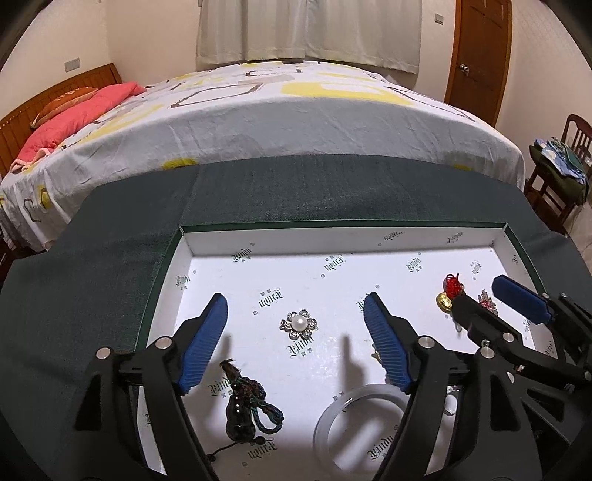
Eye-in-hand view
is the pearl at (298, 325) behind the dark green cloth at (111, 259) depth-wise
Return a boolean.
false

What's the as-the-crow-flies distance from the dark green cloth at (111, 259) to the bed at (278, 118), in m?
0.315

Measure the shallow white-lined box at (333, 241) to the pearl at (298, 325), straight line. I need it in m.
0.072

Work out how far the bed at (278, 118) is from the camera's viewpoint. I need it in m.
0.337

Which is nearer to the camera, would you say: the spot at pixel (259, 53) or the shallow white-lined box at (333, 241)?
shallow white-lined box at (333, 241)

So how far is the spot at pixel (126, 121) from the spot at pixel (422, 366), in m?
0.670

how far away is the spot at pixel (386, 397) from the camera in this shot
I need it in m.
0.110

depth from camera for the spot at pixel (323, 108)
I need it in m.
0.329

